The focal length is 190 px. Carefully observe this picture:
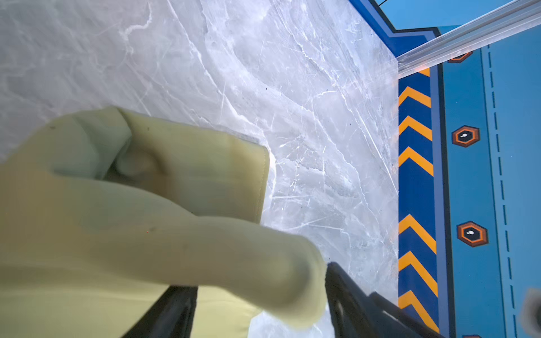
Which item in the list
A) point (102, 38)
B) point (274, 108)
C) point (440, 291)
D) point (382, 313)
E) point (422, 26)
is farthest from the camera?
point (422, 26)

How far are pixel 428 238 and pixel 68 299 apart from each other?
0.606 meters

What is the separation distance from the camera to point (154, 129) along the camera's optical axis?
0.507ft

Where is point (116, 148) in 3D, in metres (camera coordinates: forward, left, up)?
(0.136, 0.106, 0.011)

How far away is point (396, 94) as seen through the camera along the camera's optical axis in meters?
0.479

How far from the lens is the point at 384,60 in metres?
0.452

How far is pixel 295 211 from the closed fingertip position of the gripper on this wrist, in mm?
166

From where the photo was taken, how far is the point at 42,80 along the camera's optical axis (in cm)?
12.9

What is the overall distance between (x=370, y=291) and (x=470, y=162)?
1.121ft

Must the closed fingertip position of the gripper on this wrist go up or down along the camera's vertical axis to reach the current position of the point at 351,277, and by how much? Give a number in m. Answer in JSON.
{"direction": "down", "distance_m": 0.124}

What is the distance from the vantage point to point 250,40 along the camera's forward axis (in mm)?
231

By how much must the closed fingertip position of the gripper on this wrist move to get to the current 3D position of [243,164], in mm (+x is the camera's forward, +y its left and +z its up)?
(101, 20, 52)

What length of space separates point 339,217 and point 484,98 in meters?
0.425

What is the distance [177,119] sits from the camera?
17.7cm

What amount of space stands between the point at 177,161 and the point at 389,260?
450 mm

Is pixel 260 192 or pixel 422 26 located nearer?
pixel 260 192

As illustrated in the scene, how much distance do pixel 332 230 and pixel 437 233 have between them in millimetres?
321

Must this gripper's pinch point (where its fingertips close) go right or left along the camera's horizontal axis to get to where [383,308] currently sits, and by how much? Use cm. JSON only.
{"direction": "right", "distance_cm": 11.8}

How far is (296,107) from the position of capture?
0.882 ft

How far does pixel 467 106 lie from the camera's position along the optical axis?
42.8 cm

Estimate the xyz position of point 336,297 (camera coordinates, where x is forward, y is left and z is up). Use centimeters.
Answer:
(8.3, -3.2, -5.4)

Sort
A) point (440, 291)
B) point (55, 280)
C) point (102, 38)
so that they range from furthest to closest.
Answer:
point (440, 291)
point (102, 38)
point (55, 280)

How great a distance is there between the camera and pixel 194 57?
0.191 metres

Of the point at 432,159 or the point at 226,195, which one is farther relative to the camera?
the point at 432,159

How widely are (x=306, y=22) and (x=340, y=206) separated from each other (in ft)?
0.913

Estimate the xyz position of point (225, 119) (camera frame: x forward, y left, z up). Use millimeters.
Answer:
(205, 41, 46)

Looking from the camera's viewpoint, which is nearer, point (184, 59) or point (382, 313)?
point (382, 313)
